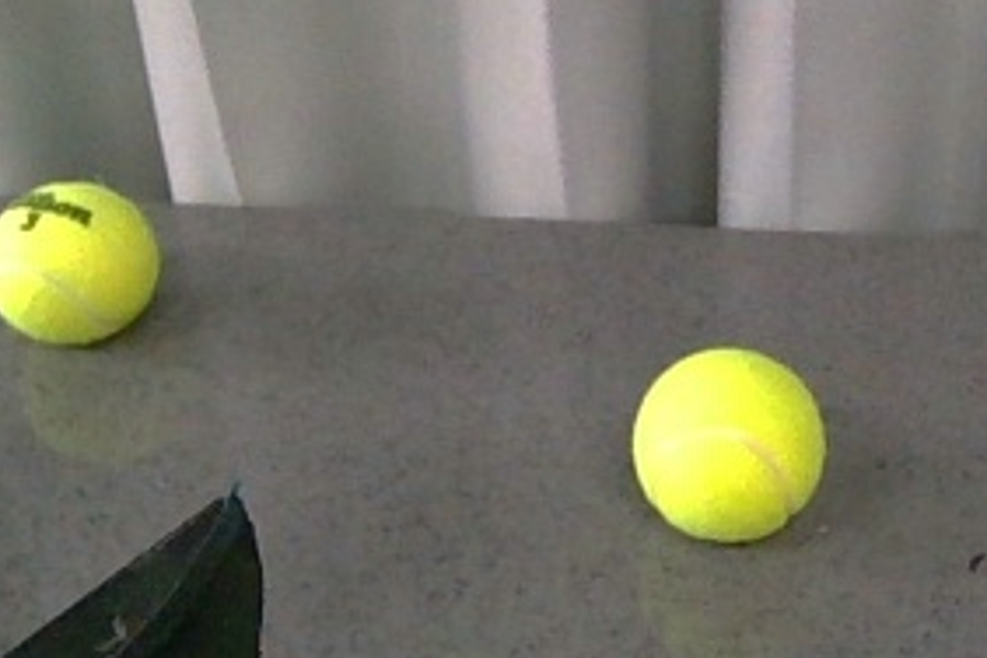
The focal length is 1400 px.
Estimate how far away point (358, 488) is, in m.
0.522
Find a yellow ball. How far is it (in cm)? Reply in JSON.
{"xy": [729, 442], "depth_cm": 46.6}
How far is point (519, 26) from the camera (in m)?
0.647
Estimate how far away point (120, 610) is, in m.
0.084
